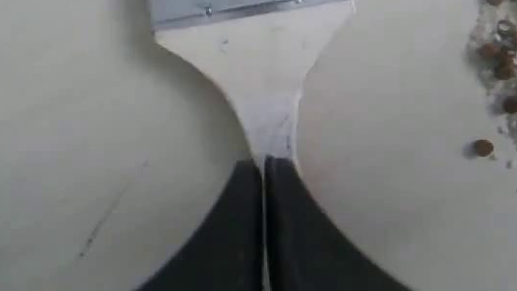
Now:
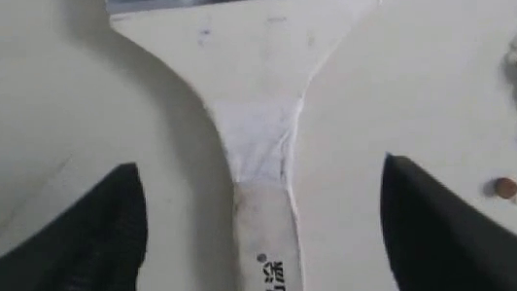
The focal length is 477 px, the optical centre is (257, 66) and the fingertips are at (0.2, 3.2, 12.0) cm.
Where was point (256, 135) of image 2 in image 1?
[267, 119]
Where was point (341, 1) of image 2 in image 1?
[325, 12]
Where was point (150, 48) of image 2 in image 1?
[184, 55]
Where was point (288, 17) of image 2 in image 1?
[286, 26]
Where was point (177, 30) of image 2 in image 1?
[203, 41]
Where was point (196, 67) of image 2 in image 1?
[219, 68]
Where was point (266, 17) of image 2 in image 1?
[270, 27]
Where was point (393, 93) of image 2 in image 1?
[378, 84]
